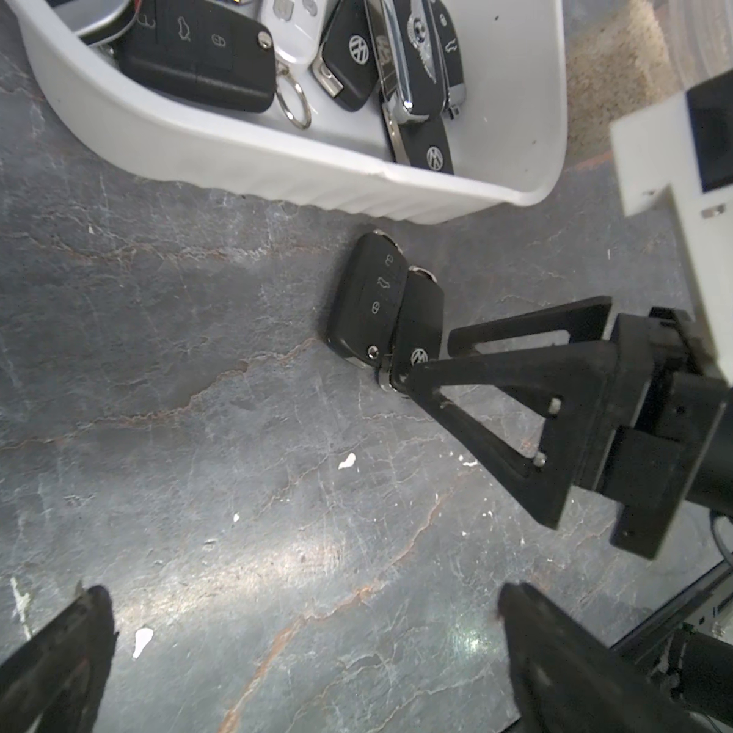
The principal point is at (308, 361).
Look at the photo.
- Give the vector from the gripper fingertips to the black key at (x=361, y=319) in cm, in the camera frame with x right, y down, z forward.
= (2.8, -7.4, 10.9)
